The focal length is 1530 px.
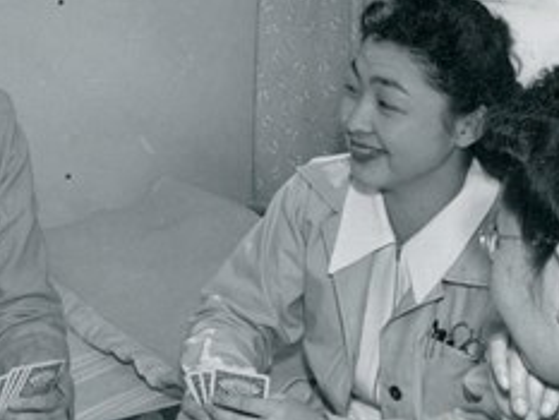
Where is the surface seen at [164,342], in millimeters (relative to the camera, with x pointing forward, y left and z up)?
(3844, 289, -332)

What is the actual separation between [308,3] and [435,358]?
1.67m

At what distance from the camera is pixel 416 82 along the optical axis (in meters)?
2.81

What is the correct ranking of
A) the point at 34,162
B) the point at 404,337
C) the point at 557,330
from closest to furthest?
the point at 557,330 → the point at 404,337 → the point at 34,162

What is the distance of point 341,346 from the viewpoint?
118 inches

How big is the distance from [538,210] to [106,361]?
2035 millimetres

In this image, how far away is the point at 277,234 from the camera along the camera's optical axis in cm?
304

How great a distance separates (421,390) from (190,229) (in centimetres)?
158

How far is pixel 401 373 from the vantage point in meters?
2.88

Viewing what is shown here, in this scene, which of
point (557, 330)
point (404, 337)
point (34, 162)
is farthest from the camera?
point (34, 162)

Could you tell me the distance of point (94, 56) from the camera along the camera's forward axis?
14.1ft

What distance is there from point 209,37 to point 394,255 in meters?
1.72

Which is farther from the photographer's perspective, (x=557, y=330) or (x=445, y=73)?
(x=445, y=73)

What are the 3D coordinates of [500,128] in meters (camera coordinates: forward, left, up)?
(2.02, -0.28, 0.10)

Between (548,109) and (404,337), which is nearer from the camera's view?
(548,109)

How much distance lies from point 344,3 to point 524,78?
131cm

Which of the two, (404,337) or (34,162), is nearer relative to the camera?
(404,337)

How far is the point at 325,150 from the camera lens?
14.3ft

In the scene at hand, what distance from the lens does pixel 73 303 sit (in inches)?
153

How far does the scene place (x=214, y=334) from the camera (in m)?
2.92

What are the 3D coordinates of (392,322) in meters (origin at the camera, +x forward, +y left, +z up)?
(2.88, -0.21, -0.21)

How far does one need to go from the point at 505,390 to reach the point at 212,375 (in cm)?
48

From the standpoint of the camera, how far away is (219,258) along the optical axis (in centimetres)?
420
